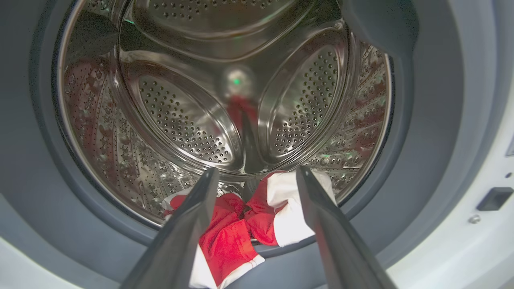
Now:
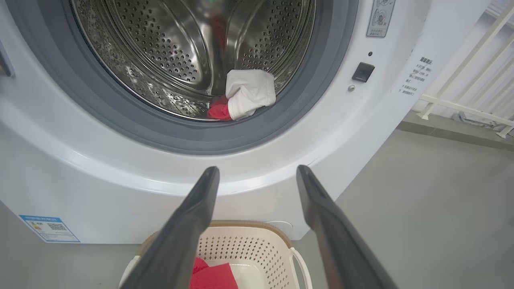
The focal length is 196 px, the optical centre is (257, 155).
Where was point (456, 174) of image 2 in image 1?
out of view
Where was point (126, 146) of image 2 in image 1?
out of view
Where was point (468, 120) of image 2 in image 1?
out of view
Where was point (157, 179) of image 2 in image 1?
out of view
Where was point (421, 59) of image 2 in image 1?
out of view
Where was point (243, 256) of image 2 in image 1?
out of view
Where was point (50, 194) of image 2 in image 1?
out of view
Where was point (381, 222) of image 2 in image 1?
out of view
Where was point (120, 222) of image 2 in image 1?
out of view
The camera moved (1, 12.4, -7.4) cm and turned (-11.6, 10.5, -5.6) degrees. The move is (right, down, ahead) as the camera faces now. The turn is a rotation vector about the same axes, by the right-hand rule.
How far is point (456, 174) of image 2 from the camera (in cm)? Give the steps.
Same point in image 1: out of view, so can't triangulate
Estimated depth ~ 114.9 cm
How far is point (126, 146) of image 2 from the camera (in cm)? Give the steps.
Same point in image 1: out of view, so can't triangulate
Estimated depth ~ 27.8 cm
